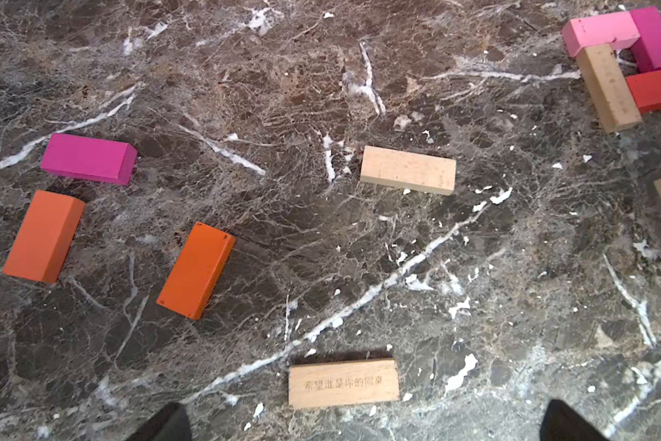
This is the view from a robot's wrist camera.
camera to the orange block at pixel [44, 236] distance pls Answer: 26.2 cm
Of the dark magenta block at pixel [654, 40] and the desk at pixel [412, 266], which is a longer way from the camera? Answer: the dark magenta block
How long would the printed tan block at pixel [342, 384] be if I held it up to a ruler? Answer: 7.5 cm
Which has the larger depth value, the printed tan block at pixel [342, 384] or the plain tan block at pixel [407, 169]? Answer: the plain tan block
